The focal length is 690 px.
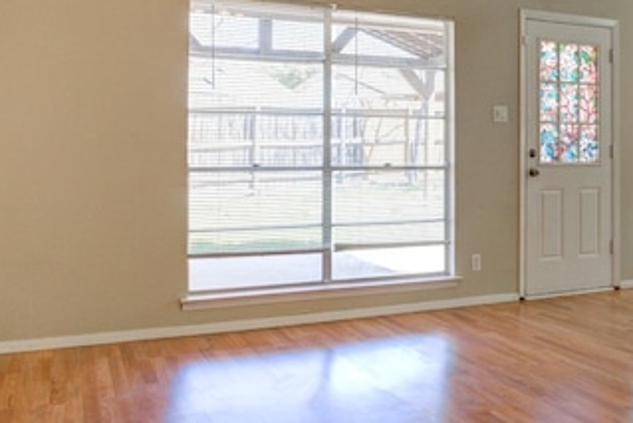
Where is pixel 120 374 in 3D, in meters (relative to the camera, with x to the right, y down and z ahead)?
(-0.96, 0.80, 3.79)

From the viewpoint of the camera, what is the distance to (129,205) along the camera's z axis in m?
4.33

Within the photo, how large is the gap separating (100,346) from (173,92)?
5.04ft

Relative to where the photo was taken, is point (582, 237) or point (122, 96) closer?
point (122, 96)

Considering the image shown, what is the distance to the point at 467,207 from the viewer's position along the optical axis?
5021 mm

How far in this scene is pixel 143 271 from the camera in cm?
439

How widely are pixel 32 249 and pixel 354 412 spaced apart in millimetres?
2166

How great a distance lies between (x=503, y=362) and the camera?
12.2ft

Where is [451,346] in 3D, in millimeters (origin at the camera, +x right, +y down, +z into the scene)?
(796, 780, 4056)

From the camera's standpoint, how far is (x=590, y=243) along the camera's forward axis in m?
5.44

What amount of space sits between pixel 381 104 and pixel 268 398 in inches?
90.3

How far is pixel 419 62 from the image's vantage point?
4.91m

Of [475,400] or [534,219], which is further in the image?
[534,219]

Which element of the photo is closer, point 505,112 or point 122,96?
point 122,96

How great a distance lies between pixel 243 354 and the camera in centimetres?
406

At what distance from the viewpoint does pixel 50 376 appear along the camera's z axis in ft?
12.4

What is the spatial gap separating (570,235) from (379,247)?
1.63 metres

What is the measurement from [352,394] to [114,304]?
1714 mm

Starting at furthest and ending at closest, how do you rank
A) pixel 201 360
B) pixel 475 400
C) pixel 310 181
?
pixel 310 181, pixel 201 360, pixel 475 400

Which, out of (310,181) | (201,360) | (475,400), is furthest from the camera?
(310,181)

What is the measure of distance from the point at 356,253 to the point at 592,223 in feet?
6.71

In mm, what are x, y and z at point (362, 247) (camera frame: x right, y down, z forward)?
(333, 241, 4875)

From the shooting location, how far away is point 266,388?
348 centimetres
